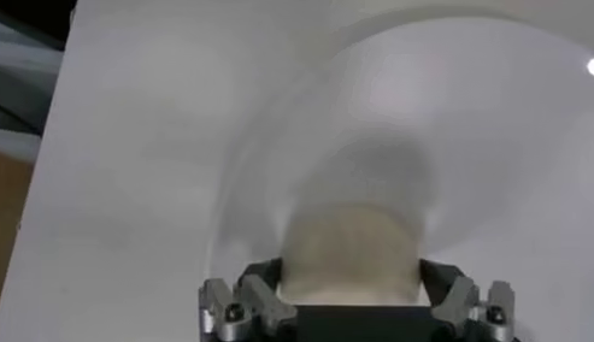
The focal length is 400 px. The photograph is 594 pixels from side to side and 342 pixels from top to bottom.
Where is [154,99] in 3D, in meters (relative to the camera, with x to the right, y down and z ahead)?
(-0.090, -0.046, 0.261)

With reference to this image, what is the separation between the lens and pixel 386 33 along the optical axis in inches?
9.25

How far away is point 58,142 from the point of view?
25.9 centimetres

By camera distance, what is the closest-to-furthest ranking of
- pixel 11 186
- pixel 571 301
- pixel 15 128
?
pixel 571 301 < pixel 15 128 < pixel 11 186

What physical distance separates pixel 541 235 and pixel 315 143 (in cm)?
15.5

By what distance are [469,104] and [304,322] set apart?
0.172 m

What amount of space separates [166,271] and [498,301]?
186 mm

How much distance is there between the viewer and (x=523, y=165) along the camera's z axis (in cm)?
24.1

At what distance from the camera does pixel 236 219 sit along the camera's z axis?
0.762 ft

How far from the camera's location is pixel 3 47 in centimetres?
79.5

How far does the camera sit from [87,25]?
0.884 feet

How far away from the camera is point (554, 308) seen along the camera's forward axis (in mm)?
230

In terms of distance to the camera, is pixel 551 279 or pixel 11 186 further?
pixel 11 186

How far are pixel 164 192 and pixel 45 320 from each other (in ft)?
0.330

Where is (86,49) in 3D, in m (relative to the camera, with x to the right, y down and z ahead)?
(-0.135, -0.078, 0.267)

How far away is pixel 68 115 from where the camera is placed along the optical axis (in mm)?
261

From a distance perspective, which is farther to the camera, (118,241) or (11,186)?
(11,186)

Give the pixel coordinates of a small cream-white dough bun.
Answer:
[351,253]
